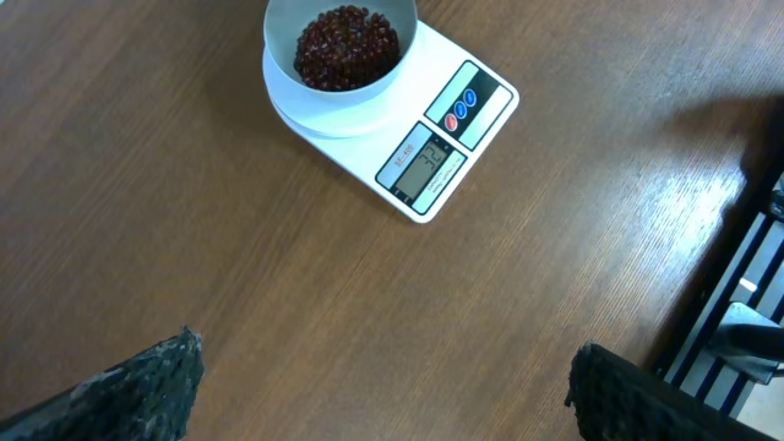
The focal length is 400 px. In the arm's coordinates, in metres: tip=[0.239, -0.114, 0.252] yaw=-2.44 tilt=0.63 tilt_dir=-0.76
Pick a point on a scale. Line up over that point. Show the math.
Scale: pixel (407, 140)
Spot straight below the gripper: (415, 308)
Gap right in the image ≈ -0.007 m
Gap up in the image ≈ 0.148 m
Image right, in the arm's axes = (cos(yaw), sin(yaw)) = (cos(-2.44), sin(-2.44)) = (-0.764, -0.645)
Image up, in the arm's axes = (-sin(yaw), cos(yaw)) = (0.645, -0.764)
Move = gap right × image right + gap up × image up = -0.007 × (-0.764, -0.645) + 0.148 × (0.645, -0.764) = (0.101, -0.109) m
New position = tip + move = (0.239, -0.114) + (0.101, -0.109) = (0.340, -0.223) m
Length of the move = √(0.101² + (-0.109)²) = 0.149 m
Already lined up (within 0.02 m)? 0.149 ≥ 0.02, so no
